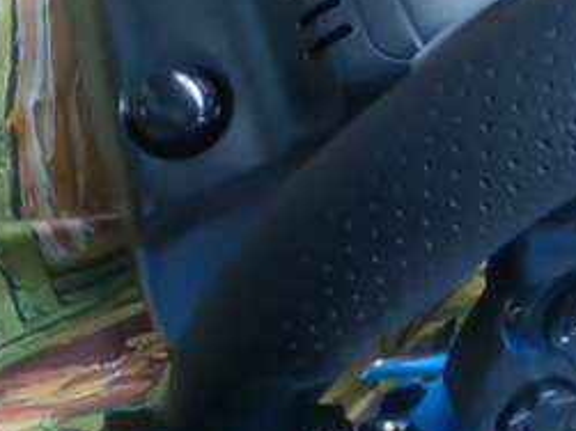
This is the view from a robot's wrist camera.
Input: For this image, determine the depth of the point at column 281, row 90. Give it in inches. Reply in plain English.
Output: The depth of the point at column 281, row 90 is 11.1 inches.
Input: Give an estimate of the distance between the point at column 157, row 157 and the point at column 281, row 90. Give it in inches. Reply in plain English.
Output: The Euclidean distance from the point at column 157, row 157 to the point at column 281, row 90 measures 1.6 inches.
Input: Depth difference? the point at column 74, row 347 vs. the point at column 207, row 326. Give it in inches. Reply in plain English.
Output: From the camera, the point at column 74, row 347 is more distant than the point at column 207, row 326 by 9.7 inches.
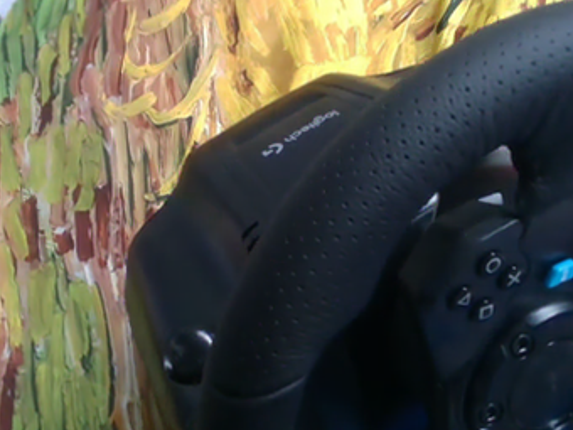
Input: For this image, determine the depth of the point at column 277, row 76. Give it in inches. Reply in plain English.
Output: The depth of the point at column 277, row 76 is 20.8 inches.
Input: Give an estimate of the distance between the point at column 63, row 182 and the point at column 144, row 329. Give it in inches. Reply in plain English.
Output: The Euclidean distance from the point at column 63, row 182 to the point at column 144, row 329 measures 6.4 inches.
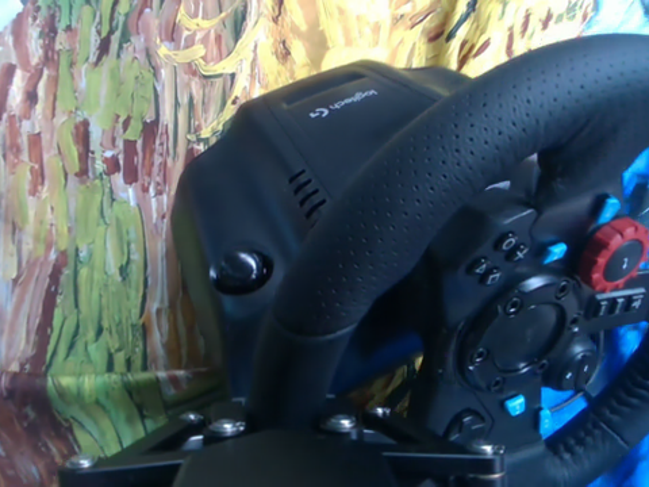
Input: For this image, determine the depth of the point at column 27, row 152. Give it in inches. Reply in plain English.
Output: The depth of the point at column 27, row 152 is 16.6 inches.
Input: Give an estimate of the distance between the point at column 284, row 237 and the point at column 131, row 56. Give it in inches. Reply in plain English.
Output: The Euclidean distance from the point at column 284, row 237 to the point at column 131, row 56 measures 9.3 inches.
